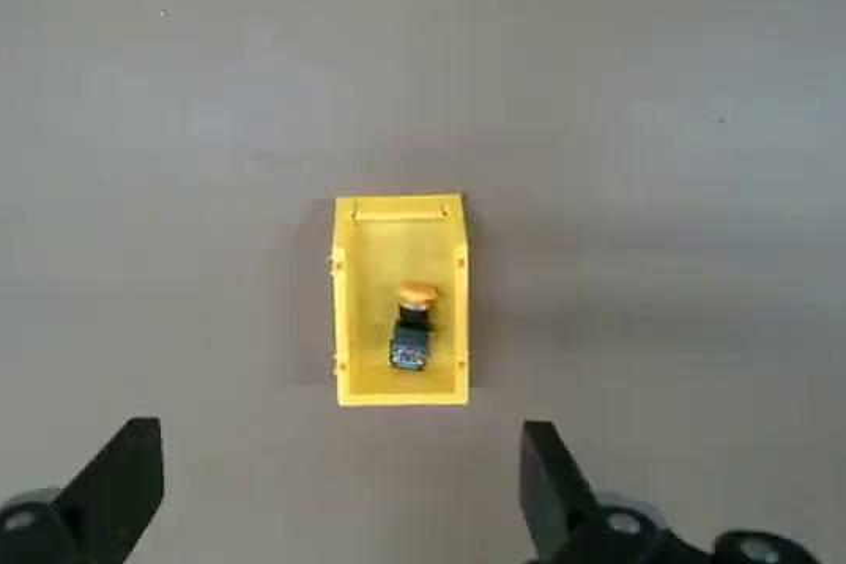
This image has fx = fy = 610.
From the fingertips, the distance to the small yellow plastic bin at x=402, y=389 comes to 410 mm.
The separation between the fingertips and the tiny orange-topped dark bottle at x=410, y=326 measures 430 mm.
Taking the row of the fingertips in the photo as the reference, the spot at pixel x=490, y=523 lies below it.
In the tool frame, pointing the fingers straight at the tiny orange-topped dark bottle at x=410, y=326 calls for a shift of 32 mm right and 93 mm down.
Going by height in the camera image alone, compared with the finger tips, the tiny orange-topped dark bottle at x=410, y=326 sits higher.
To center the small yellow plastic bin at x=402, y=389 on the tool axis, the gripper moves 24 mm right and 142 mm down.
